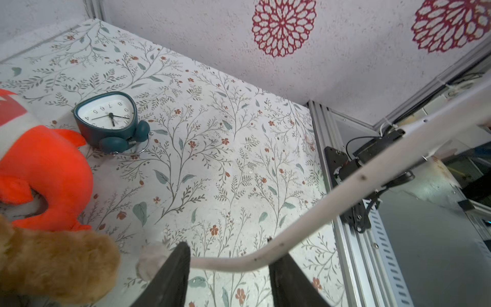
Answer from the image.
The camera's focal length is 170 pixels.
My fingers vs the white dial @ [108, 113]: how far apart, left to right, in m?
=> It's 0.198 m to the left.
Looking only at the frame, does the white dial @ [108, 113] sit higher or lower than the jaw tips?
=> The white dial @ [108, 113] is higher in the frame.
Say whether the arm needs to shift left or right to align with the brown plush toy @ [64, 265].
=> Should be left.
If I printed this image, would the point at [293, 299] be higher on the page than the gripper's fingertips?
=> No.
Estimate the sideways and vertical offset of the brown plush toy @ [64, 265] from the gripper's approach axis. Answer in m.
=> Move 0.155 m to the left and 0.071 m down.
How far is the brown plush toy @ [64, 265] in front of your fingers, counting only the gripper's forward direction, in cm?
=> Approximately 3.4 cm.
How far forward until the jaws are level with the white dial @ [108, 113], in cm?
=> That'd be 20.6 cm.
